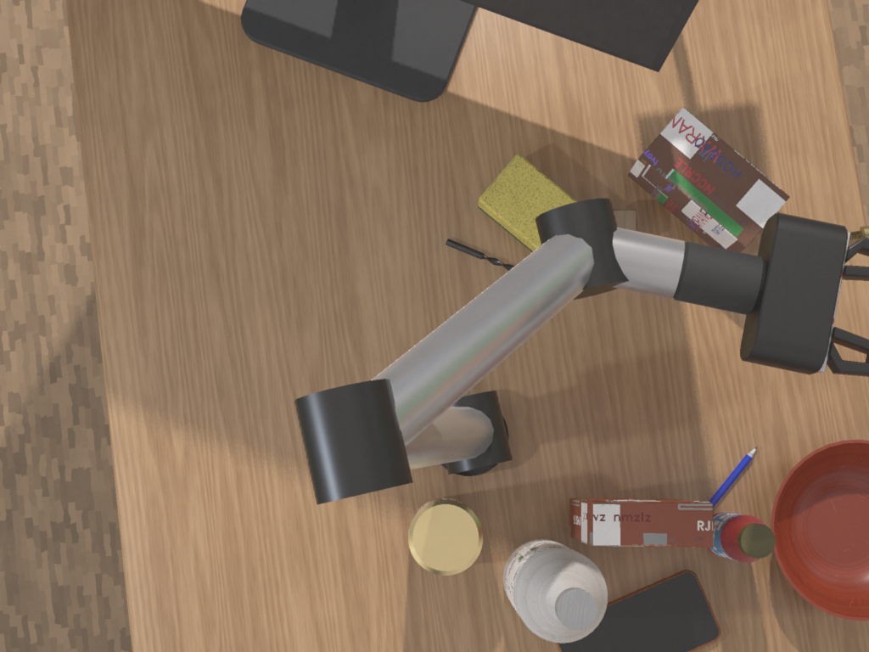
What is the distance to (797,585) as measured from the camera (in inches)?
47.87

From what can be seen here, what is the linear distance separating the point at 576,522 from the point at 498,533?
94 millimetres

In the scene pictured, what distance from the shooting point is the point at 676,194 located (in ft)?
4.067

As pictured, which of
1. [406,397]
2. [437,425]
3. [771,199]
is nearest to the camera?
[406,397]

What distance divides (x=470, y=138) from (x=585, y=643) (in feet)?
1.660

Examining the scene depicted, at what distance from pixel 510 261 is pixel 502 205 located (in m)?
0.060

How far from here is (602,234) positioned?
93.1 centimetres

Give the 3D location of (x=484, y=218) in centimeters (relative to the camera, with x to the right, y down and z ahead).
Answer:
(4.9, -10.7, 129.8)

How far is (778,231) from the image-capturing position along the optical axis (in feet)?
3.046

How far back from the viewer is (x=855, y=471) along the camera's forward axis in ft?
4.129

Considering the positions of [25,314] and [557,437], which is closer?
[557,437]

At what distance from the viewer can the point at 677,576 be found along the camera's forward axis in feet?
4.100

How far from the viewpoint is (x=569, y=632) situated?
3.427 ft

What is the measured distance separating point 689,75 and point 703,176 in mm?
143

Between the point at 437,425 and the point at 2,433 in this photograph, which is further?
the point at 2,433

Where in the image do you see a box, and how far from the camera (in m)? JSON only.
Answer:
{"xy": [641, 522], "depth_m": 1.086}

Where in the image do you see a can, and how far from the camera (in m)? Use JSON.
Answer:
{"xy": [445, 536], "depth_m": 1.141}

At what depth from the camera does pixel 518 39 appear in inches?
51.98

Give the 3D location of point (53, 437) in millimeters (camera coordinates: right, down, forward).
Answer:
(-640, 188, 2191)
